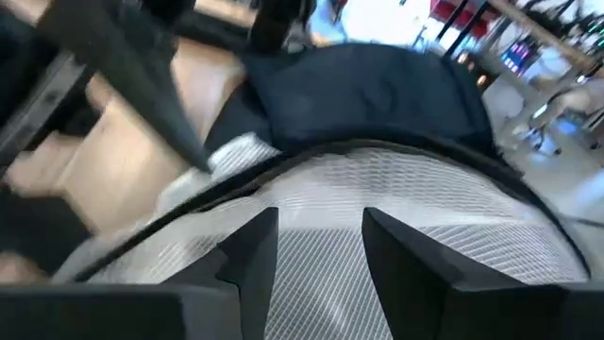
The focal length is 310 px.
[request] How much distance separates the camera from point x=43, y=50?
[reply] approx. 5.0 inches
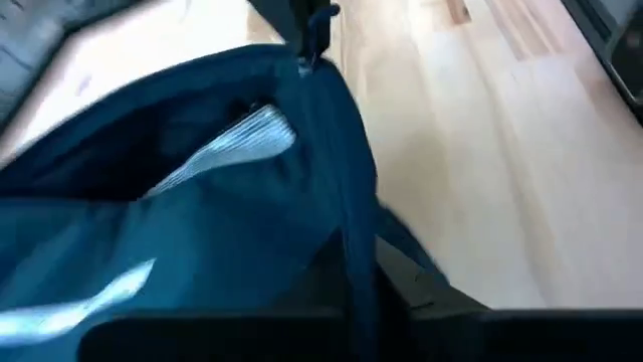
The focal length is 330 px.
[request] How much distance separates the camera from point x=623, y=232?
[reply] approx. 6.4 inches
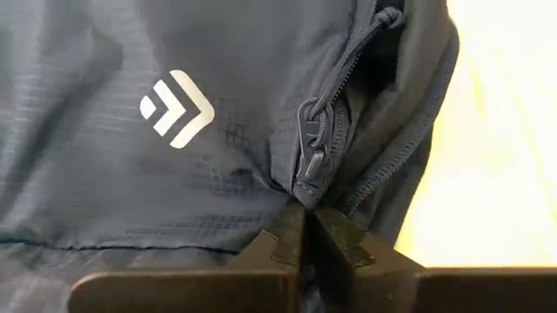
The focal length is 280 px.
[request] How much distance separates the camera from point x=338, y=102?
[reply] approx. 4.0 inches
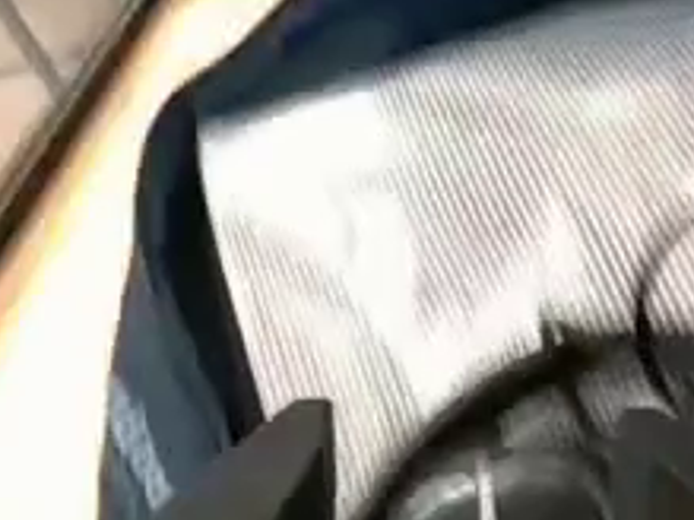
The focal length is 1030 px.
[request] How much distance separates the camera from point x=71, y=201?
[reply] approx. 21.1 inches
